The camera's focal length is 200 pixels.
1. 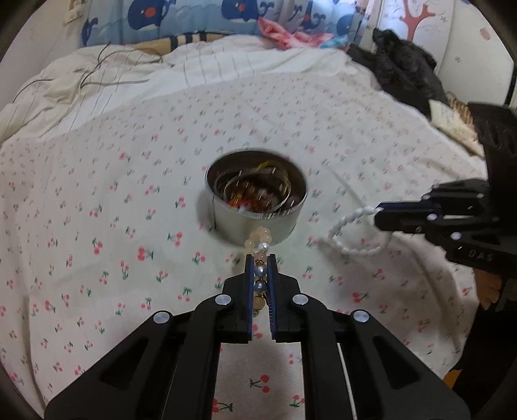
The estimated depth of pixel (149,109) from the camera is 335 millimeters.
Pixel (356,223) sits 217 millimeters from the camera.
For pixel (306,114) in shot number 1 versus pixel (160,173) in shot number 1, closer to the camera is pixel (160,173) in shot number 1.
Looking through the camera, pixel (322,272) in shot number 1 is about 180 millimeters away.
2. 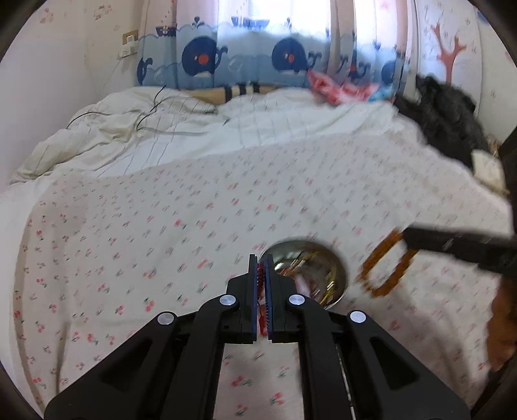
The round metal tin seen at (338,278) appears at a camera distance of 200 millimeters.
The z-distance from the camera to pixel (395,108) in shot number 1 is 501 millimeters.
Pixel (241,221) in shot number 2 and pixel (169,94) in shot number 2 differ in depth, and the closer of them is pixel (241,221) in shot number 2.
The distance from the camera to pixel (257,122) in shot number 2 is 613 millimeters.
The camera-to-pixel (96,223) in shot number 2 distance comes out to 292 millimeters.
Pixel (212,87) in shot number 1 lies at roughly 402 millimeters from the camera.
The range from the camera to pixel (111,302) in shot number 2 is 188 millimeters.
